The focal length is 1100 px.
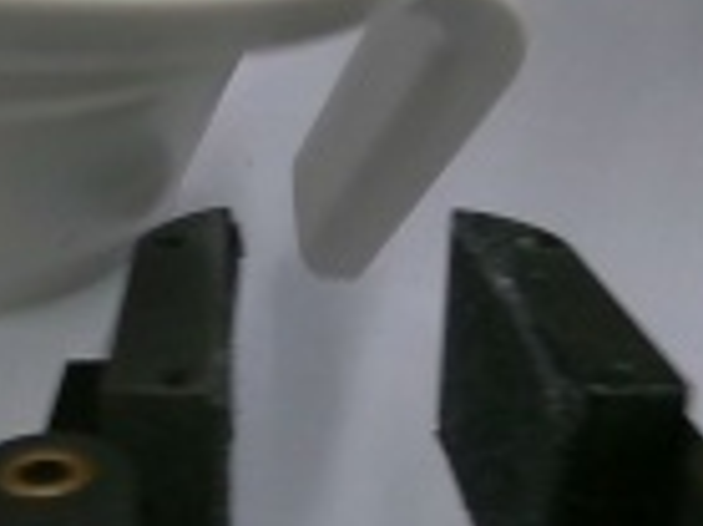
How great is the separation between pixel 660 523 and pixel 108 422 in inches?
1.56

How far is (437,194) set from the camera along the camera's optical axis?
20.6 centimetres

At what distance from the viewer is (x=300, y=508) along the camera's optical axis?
172mm

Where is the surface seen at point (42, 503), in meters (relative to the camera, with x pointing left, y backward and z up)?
(0.020, -0.068, -0.015)

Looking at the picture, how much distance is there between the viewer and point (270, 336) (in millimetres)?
182

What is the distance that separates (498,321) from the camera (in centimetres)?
9.3

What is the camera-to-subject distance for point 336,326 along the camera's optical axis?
0.614 ft

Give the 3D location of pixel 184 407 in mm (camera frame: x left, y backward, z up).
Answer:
(12, -76, -10)

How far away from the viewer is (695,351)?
0.705 ft

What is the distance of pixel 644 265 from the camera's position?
0.219m

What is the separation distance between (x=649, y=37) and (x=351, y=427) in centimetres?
11.7

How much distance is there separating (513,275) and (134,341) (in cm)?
3.3

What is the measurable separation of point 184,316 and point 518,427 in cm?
2.8

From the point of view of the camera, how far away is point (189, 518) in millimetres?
75

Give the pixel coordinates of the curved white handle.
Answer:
[402,139]
